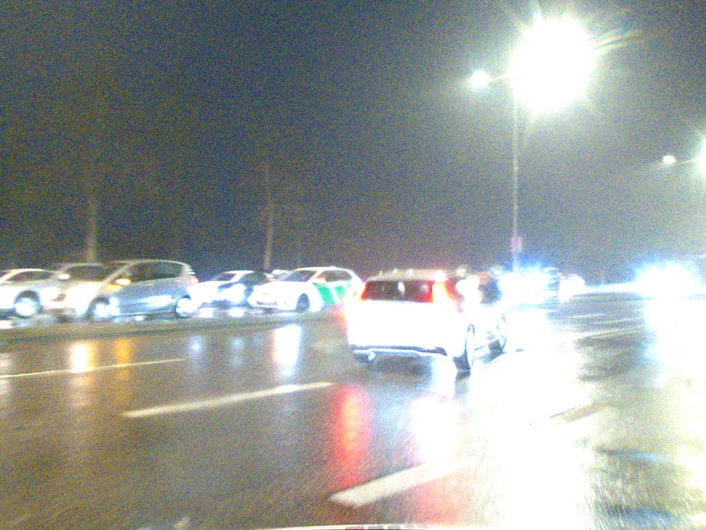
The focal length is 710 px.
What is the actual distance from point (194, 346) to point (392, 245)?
157 ft

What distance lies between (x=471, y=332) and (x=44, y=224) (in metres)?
37.3

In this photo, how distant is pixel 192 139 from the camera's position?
48.4 meters

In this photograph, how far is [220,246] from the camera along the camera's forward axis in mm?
48936

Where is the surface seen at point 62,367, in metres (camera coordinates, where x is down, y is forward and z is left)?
(1.41, 10.35, 4.18)

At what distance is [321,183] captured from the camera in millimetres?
52634

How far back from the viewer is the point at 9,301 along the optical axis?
62.5 ft

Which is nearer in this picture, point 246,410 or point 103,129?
point 246,410

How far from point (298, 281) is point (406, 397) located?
47.6 feet

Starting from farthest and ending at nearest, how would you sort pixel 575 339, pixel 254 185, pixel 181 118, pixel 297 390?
pixel 181 118 → pixel 254 185 → pixel 575 339 → pixel 297 390

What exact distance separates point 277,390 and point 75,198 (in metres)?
25.0

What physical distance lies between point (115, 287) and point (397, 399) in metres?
11.6

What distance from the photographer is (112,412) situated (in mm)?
7283

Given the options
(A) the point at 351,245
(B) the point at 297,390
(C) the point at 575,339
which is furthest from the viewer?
(A) the point at 351,245

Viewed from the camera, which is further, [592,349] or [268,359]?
[592,349]

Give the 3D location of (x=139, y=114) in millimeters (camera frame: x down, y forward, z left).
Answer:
(-6522, 32459, 9689)

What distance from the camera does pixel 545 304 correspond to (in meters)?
29.7

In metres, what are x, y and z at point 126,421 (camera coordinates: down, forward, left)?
(1.40, 6.75, 2.13)

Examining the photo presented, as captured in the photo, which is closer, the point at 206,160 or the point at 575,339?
the point at 575,339

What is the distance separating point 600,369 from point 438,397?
3.30 metres

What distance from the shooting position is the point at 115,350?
488 inches

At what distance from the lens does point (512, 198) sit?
97.1ft

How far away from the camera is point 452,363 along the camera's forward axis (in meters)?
9.98
